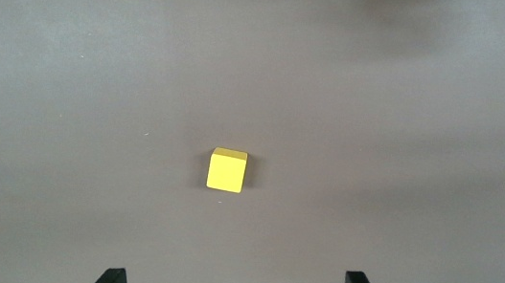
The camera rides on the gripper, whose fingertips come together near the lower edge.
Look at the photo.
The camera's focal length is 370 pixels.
How far must you still advance to be level with the yellow block?
A: 14.2 inches
B: 7.1 inches
Answer: A
does the gripper need to shift right to line up with the yellow block
A: No
B: Yes
Answer: A
